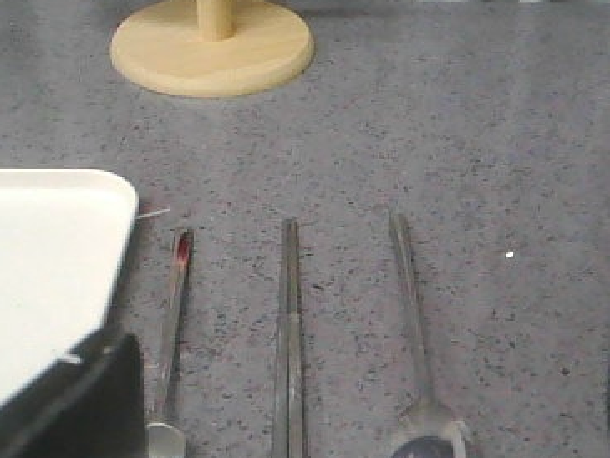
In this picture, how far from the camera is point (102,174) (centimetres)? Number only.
47.0

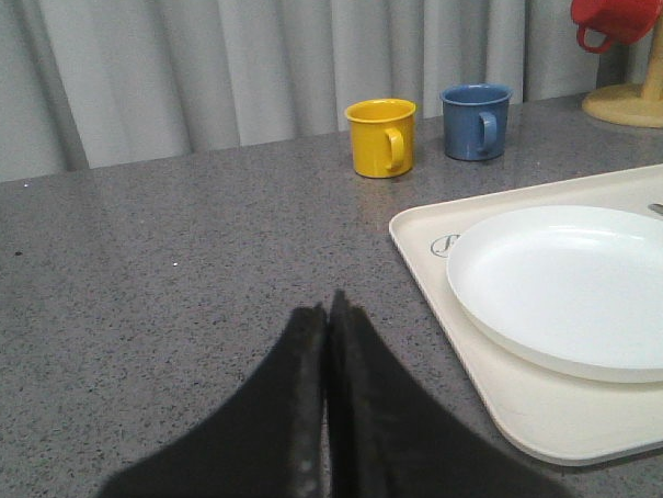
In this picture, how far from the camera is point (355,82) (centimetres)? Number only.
71.5

